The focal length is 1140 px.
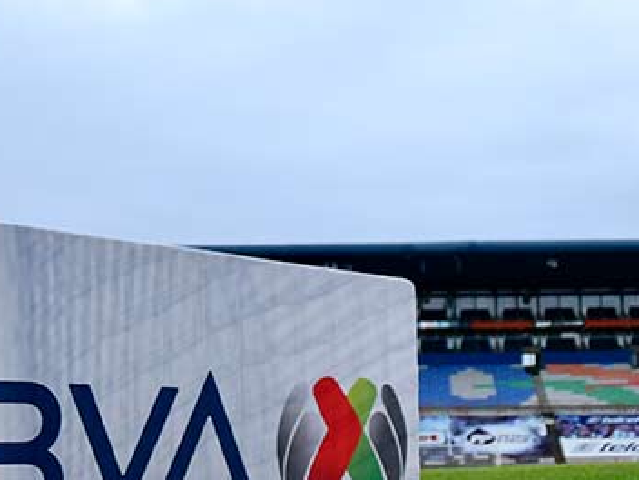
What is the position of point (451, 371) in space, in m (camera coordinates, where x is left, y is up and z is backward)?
(-4.41, -4.34, -37.98)

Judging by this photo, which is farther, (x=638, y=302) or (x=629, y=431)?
(x=638, y=302)

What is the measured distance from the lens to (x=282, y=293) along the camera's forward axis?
16.2ft

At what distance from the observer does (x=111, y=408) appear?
4232mm

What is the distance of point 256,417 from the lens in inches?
186

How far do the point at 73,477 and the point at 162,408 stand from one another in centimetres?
45

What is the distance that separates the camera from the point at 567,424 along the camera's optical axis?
3296 cm

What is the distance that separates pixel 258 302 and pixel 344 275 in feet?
1.62

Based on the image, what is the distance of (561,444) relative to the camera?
3140cm

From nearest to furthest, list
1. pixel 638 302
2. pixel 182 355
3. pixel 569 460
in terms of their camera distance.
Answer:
pixel 182 355 < pixel 569 460 < pixel 638 302

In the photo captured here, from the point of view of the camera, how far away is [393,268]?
3823cm

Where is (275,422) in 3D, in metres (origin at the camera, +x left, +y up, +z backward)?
(0.18, -0.75, -4.80)

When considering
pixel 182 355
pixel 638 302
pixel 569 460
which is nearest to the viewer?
pixel 182 355

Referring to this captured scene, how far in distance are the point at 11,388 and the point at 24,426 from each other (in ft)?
0.45

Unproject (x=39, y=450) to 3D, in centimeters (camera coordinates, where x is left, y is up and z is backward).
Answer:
(94, -70, -401)

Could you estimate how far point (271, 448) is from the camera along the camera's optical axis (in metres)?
4.75

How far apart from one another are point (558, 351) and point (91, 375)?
3716 centimetres

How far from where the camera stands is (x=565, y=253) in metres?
35.7

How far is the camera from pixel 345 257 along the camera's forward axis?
118 ft

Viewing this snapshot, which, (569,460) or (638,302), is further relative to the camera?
(638,302)

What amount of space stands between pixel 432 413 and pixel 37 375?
102 feet

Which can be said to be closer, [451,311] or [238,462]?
[238,462]

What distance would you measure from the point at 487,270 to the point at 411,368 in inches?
1310
